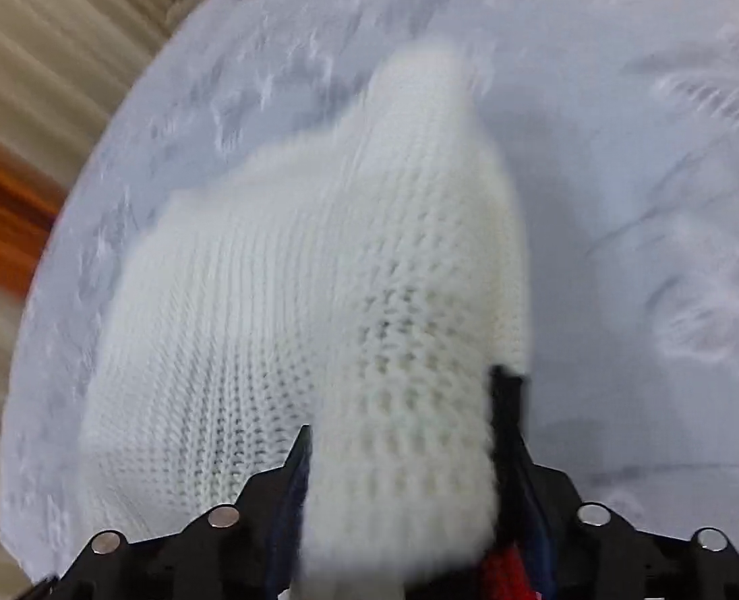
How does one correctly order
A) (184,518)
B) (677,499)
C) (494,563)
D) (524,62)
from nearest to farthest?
1. (494,563)
2. (677,499)
3. (184,518)
4. (524,62)

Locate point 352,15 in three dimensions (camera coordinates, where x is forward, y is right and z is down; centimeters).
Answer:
(37.2, -2.5, -30.3)

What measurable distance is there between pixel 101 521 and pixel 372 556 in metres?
0.15

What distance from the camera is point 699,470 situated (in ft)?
0.35

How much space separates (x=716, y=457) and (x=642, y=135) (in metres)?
0.16

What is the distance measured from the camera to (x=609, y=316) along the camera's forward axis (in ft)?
0.48

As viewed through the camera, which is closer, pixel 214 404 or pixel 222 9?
pixel 214 404

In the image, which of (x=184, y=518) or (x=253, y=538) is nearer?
(x=253, y=538)

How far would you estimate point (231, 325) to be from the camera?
0.517 ft

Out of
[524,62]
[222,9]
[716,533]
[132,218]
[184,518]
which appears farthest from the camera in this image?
[222,9]

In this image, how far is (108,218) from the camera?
17.55 inches

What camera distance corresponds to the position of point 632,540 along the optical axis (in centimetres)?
5.8

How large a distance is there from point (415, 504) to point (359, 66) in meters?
0.33

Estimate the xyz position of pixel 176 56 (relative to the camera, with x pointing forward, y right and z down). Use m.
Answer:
(0.676, -0.395, -0.492)

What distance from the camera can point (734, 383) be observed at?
0.364 feet

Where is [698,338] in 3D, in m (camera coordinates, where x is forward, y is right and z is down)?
(0.125, 0.126, 0.012)

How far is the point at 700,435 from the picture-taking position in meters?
0.11

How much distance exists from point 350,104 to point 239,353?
0.707ft

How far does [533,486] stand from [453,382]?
3.0cm

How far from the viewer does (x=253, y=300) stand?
0.524 feet

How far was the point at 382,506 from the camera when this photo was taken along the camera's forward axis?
0.257ft

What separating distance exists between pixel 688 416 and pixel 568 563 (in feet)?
0.32

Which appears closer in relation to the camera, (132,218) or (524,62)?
(524,62)
